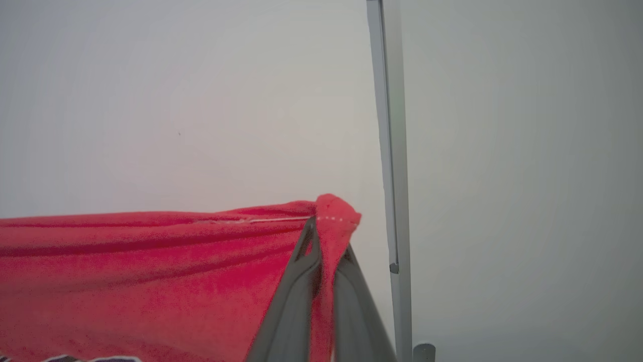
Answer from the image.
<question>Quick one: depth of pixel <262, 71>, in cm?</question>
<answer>38.3 centimetres</answer>
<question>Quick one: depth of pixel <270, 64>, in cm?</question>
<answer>38.3 centimetres</answer>
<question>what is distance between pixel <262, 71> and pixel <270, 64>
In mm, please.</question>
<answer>16 millimetres</answer>
